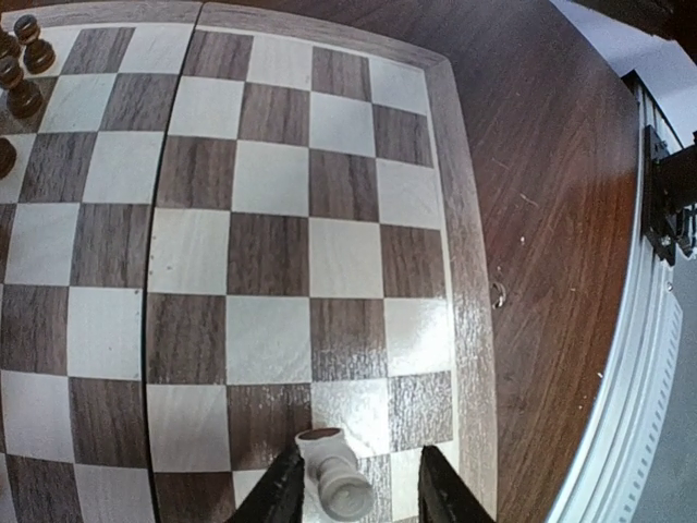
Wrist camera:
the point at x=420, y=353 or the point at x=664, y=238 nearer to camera the point at x=420, y=353
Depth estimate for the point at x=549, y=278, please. 0.215 meters
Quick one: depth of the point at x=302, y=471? 0.091 meters
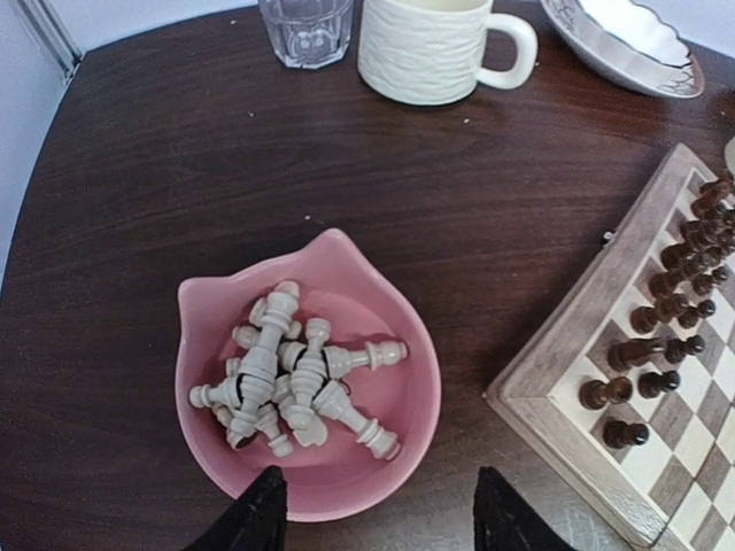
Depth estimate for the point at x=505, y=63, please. 0.305 meters
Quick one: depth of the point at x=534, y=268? 0.235 meters
